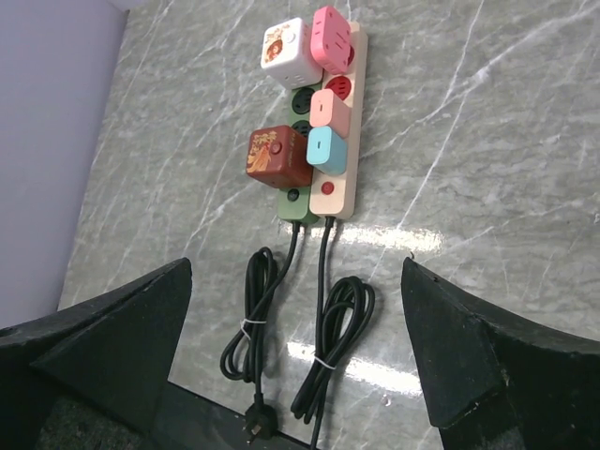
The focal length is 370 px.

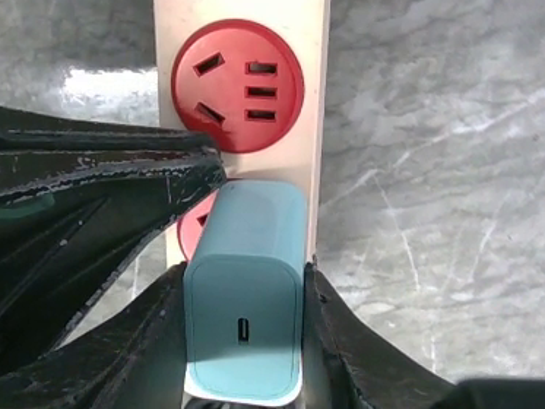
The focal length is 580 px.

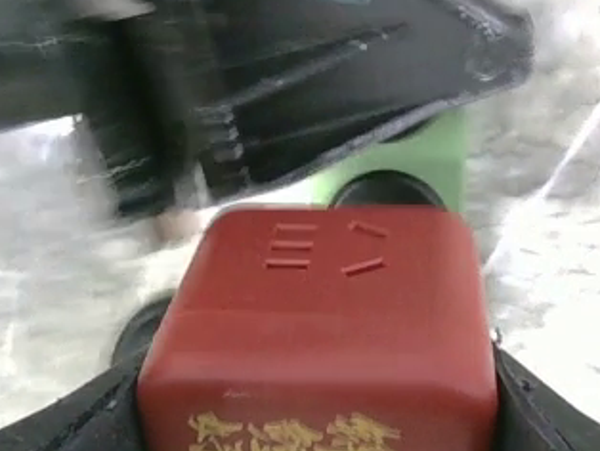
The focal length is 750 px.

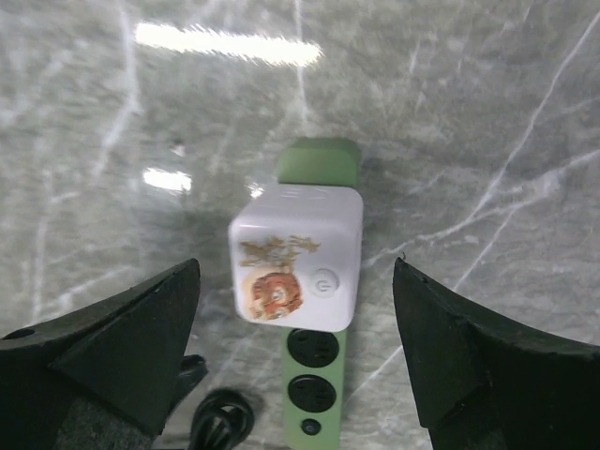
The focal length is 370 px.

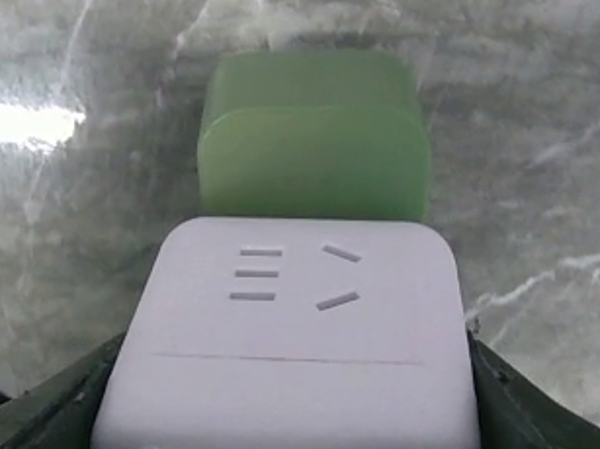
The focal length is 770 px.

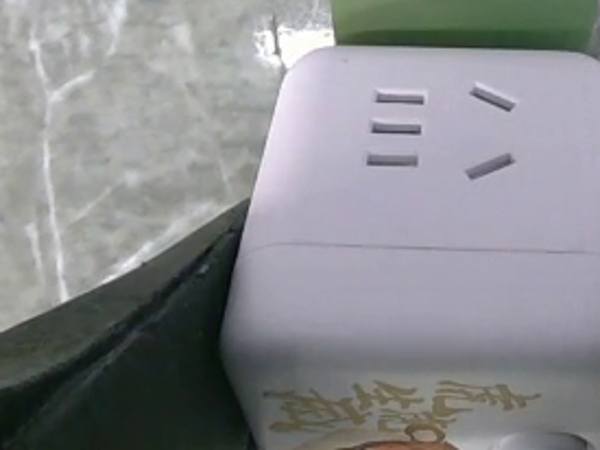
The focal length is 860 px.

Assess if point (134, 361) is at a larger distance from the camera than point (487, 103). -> No.
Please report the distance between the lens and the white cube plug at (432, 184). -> 0.123 m.
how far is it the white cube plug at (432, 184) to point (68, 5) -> 0.252 m.
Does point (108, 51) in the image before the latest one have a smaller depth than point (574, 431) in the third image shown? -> No.
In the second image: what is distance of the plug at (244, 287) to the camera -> 0.127 m.
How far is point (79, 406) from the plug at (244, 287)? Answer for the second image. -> 0.062 m.
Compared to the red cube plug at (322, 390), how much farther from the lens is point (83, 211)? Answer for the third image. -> 0.172 m.
